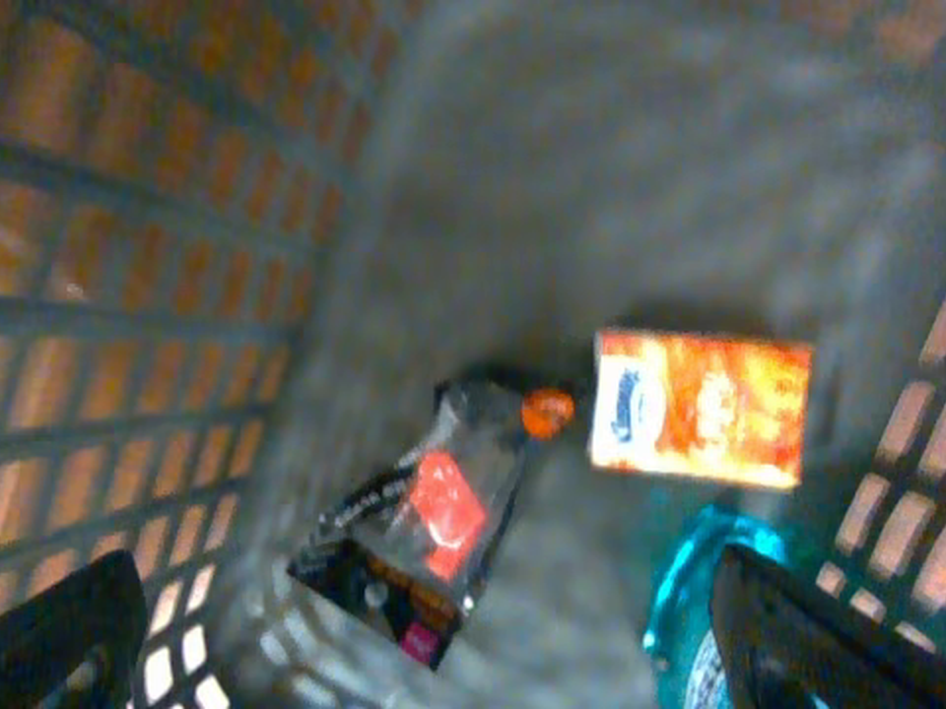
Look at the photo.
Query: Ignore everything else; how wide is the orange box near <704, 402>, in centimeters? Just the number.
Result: 7.4
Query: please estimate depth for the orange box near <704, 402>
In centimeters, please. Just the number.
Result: 23.3
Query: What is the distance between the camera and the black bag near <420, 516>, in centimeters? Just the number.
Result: 26.0
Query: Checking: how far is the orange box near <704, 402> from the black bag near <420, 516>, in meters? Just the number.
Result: 0.118
